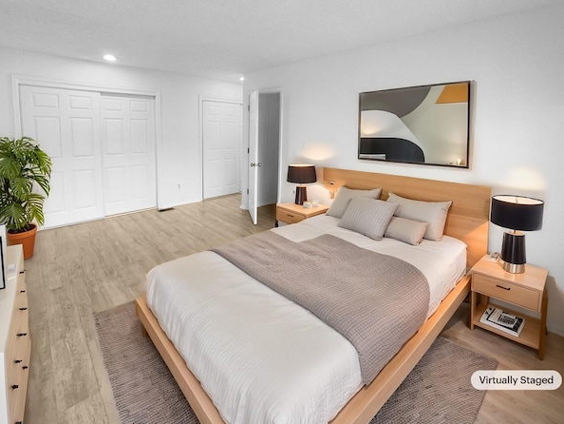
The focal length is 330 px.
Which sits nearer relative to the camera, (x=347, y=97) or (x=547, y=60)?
(x=547, y=60)

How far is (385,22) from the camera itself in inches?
115

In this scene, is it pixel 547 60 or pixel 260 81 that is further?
pixel 260 81

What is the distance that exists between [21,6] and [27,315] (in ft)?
8.43

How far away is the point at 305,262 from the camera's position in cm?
239

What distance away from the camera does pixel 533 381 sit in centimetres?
210

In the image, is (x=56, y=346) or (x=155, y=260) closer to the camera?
(x=56, y=346)

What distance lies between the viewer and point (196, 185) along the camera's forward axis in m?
6.48

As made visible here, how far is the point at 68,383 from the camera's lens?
1.96m

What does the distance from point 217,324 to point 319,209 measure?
2.73 metres

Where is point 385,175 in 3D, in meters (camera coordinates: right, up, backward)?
(1.12, 0.40, -3.57)

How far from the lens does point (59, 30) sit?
3.41m

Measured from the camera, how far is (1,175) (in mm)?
3473

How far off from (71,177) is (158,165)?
1.36 m

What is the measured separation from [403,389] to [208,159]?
18.3 feet

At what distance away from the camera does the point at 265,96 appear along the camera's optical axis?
5.85 meters

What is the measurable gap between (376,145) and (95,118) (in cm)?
423

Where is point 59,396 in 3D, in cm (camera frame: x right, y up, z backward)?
(-129, -107, -186)

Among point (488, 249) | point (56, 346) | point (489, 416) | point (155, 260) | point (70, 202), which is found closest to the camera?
point (489, 416)

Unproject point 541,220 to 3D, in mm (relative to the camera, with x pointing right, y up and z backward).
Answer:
(1848, -58, -2369)

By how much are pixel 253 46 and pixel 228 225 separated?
2524mm

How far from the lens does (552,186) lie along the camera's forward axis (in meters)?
2.55

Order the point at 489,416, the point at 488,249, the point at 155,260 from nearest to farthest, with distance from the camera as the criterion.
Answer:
the point at 489,416
the point at 488,249
the point at 155,260
